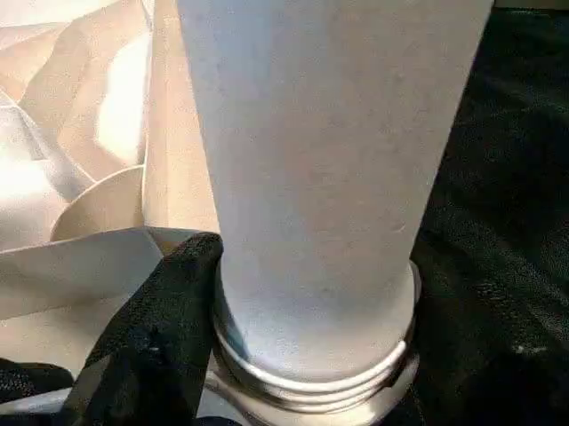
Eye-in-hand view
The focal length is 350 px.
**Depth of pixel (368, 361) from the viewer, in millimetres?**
79

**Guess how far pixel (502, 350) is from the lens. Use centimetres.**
6.2

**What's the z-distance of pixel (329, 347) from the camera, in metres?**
0.075

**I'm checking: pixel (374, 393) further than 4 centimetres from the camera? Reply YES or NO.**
YES

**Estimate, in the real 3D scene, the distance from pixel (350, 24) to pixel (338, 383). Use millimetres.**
72

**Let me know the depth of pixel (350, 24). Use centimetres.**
4.0

